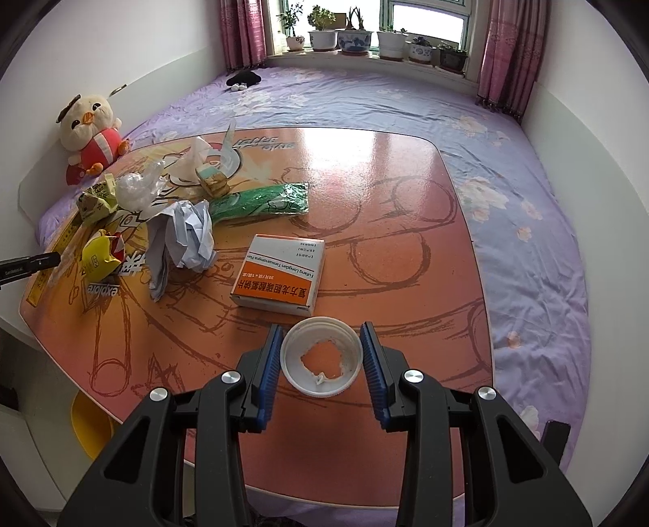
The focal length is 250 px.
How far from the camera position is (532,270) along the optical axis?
1.404 feet

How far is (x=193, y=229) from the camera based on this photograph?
5.91 inches

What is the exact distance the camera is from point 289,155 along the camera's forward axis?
264mm

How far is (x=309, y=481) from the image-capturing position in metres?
0.091

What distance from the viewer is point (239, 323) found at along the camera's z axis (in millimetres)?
146

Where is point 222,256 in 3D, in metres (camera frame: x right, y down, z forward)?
(-0.077, -0.005, 0.178)

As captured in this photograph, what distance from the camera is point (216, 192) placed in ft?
0.704

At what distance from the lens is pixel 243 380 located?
0.243 feet

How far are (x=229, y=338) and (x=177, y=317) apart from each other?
45mm

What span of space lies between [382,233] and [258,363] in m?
0.137

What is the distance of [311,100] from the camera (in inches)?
40.22

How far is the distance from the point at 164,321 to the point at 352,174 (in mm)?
211

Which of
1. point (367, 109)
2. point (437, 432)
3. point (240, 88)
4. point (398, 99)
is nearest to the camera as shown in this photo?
point (437, 432)

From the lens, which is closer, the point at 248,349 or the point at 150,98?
the point at 248,349

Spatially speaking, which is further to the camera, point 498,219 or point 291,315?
point 498,219

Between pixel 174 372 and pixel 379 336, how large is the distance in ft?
0.422

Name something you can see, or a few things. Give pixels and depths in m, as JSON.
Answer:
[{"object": "white round lid", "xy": [320, 356], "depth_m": 0.132}, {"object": "table", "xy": [406, 226], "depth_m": 0.190}, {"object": "purple bed", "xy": [507, 170], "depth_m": 0.678}, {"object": "green wrapper", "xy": [264, 202], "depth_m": 0.195}, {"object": "orange-and-white medicine box", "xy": [280, 279], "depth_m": 0.144}]

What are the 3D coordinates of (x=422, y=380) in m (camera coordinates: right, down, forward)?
(0.032, 0.038, 0.071)
